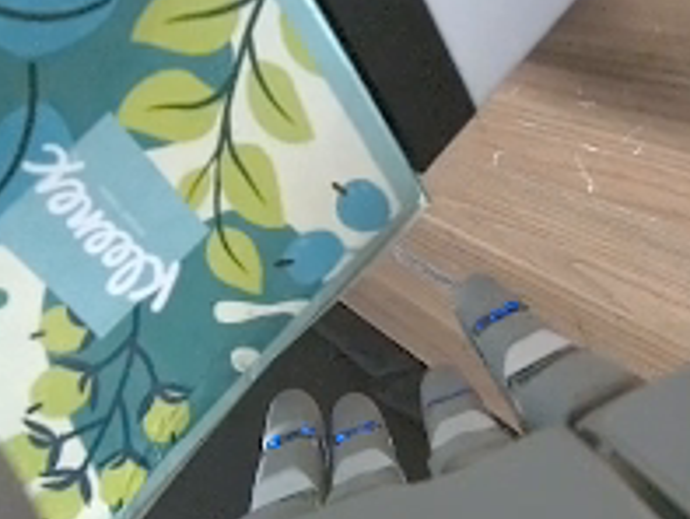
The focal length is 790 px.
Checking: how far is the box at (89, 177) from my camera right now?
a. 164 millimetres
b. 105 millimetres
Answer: a. 164 millimetres
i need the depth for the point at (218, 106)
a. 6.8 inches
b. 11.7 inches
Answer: a. 6.8 inches
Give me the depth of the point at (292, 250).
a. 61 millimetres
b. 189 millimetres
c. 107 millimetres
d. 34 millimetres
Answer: b. 189 millimetres
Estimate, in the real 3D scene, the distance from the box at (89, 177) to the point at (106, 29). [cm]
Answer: 2.8 centimetres
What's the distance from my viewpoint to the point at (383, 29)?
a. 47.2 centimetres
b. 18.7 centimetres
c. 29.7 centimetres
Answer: b. 18.7 centimetres
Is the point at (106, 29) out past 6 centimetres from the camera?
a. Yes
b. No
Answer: a. Yes
